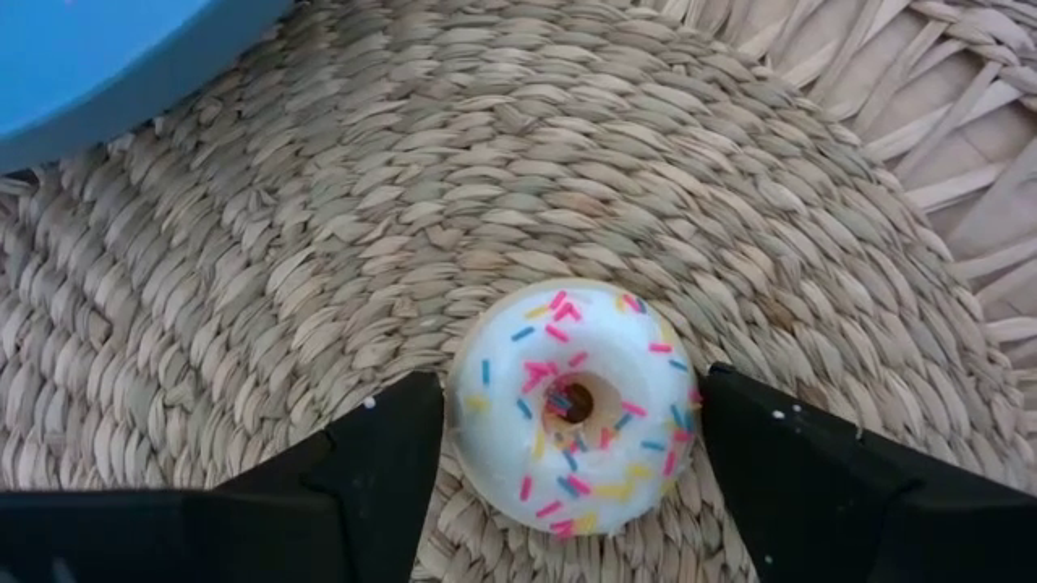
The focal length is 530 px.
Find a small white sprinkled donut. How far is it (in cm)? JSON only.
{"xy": [574, 397], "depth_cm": 10.0}
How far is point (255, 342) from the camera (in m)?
0.121
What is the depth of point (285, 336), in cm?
12.0
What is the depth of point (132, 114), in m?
0.098
